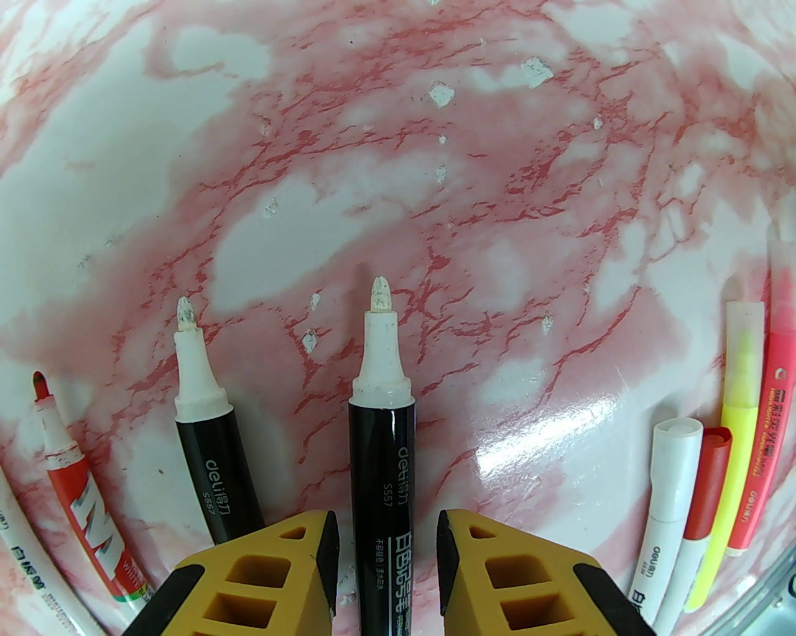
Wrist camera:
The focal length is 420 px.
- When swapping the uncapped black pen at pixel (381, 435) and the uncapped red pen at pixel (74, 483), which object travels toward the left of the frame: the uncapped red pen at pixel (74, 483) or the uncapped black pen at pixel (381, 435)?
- the uncapped black pen
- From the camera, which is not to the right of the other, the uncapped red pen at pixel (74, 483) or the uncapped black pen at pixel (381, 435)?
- the uncapped red pen
